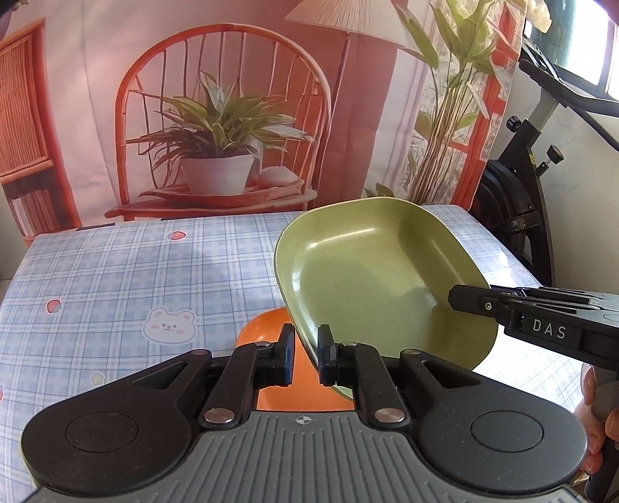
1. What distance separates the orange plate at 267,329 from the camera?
approx. 0.282 meters
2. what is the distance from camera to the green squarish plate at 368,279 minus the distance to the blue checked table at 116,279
approx. -0.142 meters
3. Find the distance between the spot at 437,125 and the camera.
approx. 0.584 meters
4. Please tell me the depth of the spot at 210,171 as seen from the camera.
approx. 0.528 meters
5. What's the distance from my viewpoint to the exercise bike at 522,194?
approx. 0.675 meters
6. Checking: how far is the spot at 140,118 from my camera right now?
approx. 0.409 meters
